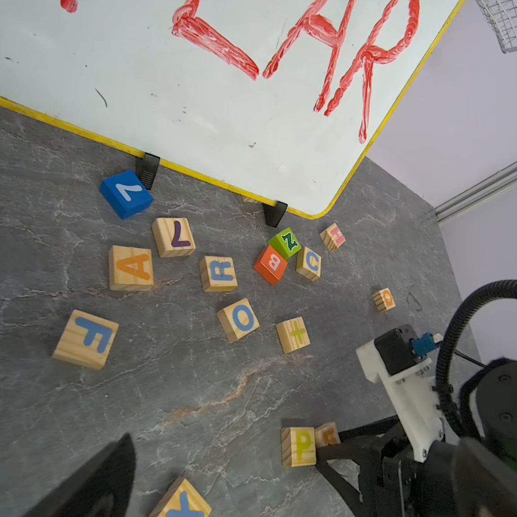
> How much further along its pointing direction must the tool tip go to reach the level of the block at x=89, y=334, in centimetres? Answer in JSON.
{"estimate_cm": 12.0}
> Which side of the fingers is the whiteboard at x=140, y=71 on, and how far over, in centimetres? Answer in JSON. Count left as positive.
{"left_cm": 11.4}
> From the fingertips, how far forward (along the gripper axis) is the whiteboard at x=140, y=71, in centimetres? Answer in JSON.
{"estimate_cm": 23.7}
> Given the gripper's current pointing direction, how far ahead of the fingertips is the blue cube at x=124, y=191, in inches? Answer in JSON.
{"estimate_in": 8.5}
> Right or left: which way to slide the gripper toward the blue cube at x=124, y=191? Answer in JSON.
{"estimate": "left"}
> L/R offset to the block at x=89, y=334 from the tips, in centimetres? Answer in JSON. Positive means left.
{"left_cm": 13.4}
